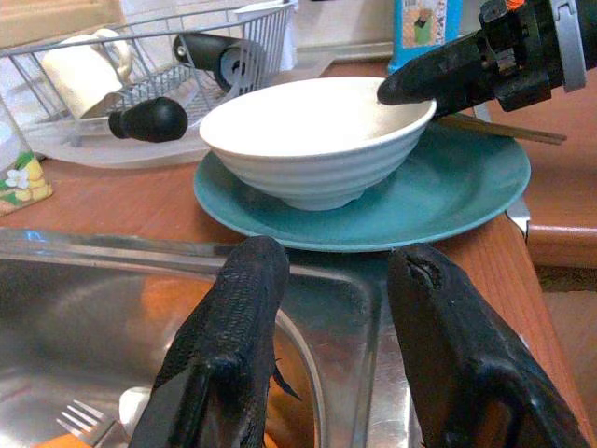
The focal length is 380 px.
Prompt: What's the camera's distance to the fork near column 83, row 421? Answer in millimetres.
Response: I'd estimate 314 millimetres.

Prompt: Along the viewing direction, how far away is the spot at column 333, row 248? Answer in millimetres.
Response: It's roughly 195 millimetres from the lens.

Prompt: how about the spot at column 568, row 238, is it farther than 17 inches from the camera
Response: No

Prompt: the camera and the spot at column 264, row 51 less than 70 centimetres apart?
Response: Yes

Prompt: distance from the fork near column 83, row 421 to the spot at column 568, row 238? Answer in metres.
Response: It comes to 0.394 metres.

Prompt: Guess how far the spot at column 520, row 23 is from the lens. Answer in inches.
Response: Roughly 8.2 inches.

